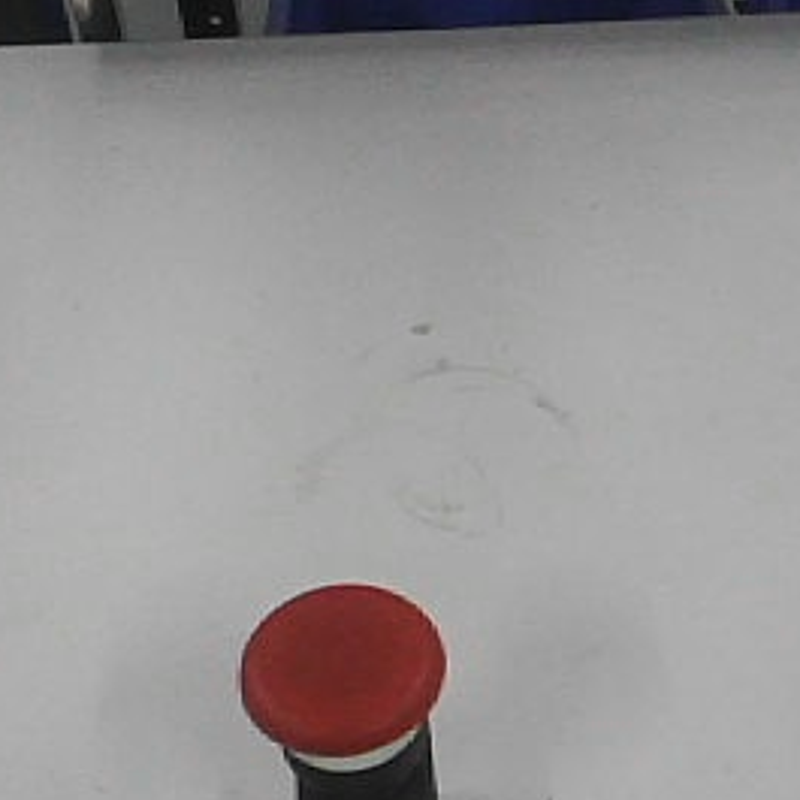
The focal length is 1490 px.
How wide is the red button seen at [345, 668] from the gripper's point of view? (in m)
I'd say 0.037 m.
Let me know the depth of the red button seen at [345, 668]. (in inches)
Approximately 10.8 in.
